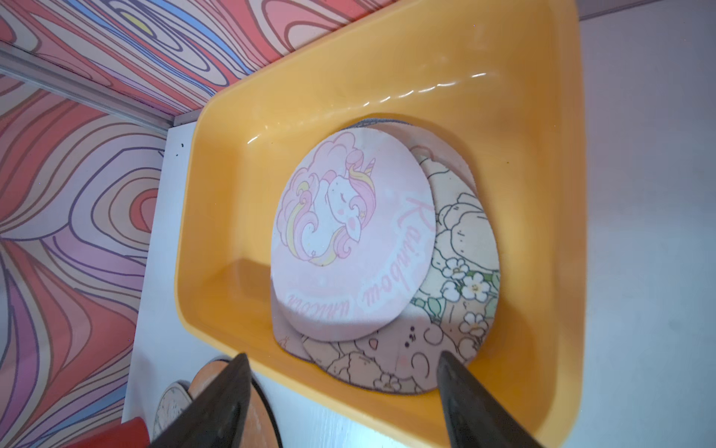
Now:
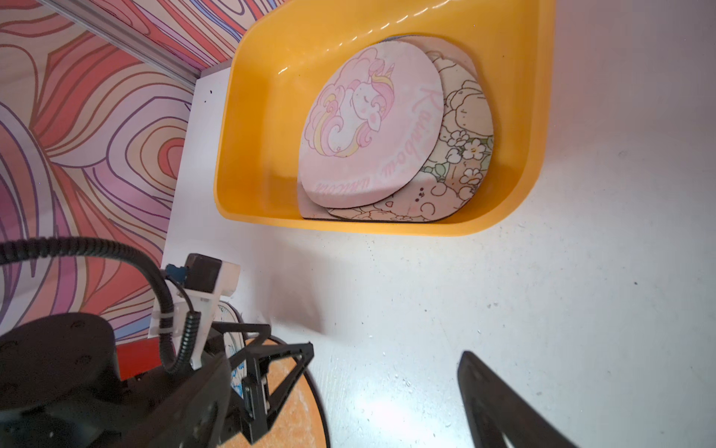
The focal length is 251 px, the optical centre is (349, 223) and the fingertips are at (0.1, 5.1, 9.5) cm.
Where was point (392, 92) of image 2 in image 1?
[373, 195]
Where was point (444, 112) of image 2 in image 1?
[437, 232]
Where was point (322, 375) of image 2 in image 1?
out of view
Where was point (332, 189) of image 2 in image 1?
[306, 308]
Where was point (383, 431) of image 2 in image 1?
out of view
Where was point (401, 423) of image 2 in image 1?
out of view
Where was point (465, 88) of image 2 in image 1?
[462, 203]
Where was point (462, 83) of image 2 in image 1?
[457, 196]
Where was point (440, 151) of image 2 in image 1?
[434, 282]
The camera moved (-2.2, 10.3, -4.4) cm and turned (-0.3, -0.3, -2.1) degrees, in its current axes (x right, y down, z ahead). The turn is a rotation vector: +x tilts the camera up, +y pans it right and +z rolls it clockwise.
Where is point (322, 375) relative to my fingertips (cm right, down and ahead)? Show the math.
Same point in image 1: out of view, so can't triangulate
Estimated depth ~ 29.0 cm
Right of the camera ~ -3.1 cm
Down from the camera ~ 16.4 cm
Offset = (right, down, depth) - fingertips = (-3.1, 16.4, 29.0) - (0.1, 5.1, 9.5) = (-3.2, 11.3, 19.5) cm
Is that point where the fingertips would close? no
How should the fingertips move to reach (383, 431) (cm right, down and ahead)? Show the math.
Same point in image 1: out of view, so can't triangulate
Estimated depth ~ 24.5 cm
Right of the camera ~ 3.4 cm
Down from the camera ~ 18.9 cm
Offset = (right, down, depth) - fingertips = (3.4, 18.9, 24.5) - (0.1, 5.1, 9.5) = (3.3, 13.8, 15.0) cm
Is that point where the fingertips would close? no
